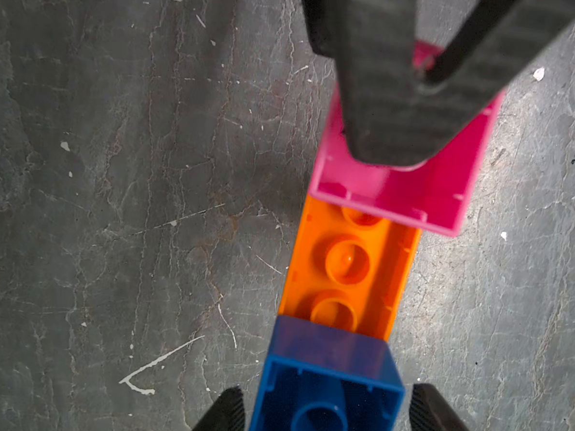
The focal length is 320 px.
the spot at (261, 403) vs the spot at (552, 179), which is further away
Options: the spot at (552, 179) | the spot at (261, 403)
the spot at (552, 179)
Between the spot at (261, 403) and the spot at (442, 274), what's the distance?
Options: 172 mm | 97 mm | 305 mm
172 mm
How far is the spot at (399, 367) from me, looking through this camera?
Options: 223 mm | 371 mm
223 mm
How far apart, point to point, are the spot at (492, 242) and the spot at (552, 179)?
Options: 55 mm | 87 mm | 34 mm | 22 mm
55 mm
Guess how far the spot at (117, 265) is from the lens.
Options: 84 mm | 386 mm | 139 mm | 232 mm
232 mm
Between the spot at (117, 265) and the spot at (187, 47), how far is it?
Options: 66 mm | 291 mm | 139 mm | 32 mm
139 mm
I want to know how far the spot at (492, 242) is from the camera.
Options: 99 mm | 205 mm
205 mm
